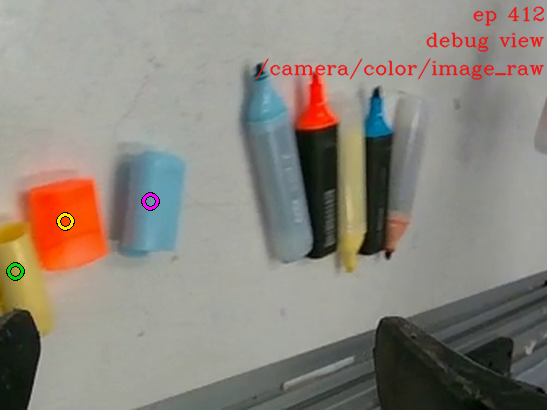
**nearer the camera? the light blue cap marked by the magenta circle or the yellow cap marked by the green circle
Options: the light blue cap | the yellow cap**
the yellow cap

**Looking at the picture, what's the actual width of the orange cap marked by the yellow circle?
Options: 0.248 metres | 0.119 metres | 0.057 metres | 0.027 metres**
0.027 metres

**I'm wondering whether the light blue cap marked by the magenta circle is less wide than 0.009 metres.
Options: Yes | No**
No

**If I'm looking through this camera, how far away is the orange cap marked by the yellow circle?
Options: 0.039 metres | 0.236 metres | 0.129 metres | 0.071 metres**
0.236 metres

